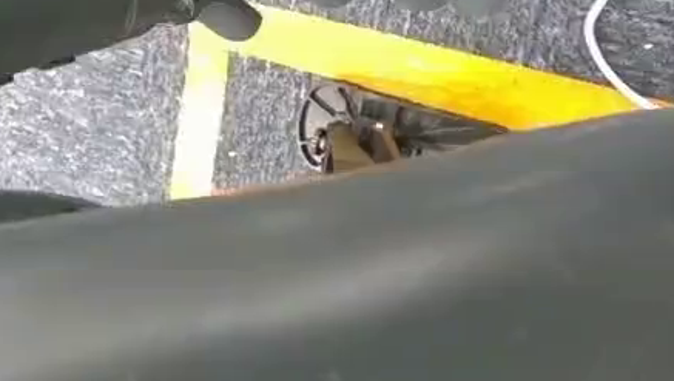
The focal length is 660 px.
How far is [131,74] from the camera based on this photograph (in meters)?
0.33

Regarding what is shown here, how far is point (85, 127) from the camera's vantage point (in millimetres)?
353

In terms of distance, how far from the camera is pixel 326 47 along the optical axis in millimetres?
288

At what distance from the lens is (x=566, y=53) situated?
254 millimetres

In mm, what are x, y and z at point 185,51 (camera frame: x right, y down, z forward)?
(-74, -68, 317)

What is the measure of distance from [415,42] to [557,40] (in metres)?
0.06

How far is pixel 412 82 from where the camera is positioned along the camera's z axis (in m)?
0.28

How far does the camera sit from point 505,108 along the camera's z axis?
0.27 m

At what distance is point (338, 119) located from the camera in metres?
0.29

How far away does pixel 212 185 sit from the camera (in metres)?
0.33

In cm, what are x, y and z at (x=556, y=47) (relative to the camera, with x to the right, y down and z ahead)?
(8.6, -5.6, 25.5)

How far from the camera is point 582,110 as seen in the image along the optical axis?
256 mm

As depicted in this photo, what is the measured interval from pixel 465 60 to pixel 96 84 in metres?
0.20

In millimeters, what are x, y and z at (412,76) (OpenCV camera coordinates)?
(32, -48, 277)
